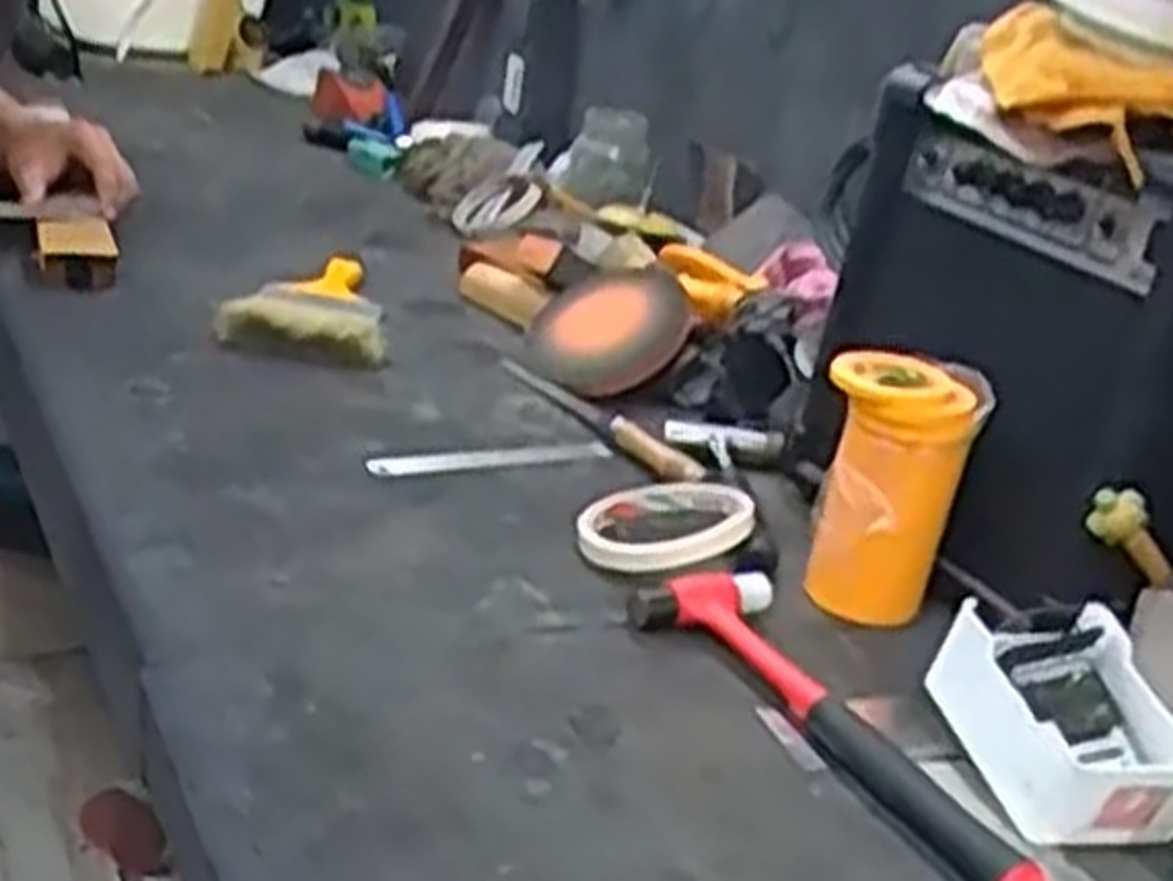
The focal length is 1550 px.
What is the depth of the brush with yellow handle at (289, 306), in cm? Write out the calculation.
Opposite edges: (214, 314), (382, 314)
Physical span ≈ 12.5 cm
Span in the image = 382 - 214 = 168 px
Depth = focal length · physical span / span in the image = 1550 · 12.5 / 168 = 115.3 cm
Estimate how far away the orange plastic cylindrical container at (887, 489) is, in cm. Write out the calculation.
Opposite edges: (914, 355), (847, 623)
Physical span ≈ 14.6 cm
Span in the image = √((914 - 847)² + (623 - 355)²) = 276 px
Depth = focal length · physical span / span in the image = 1550 · 14.6 / 276 = 82.0 cm
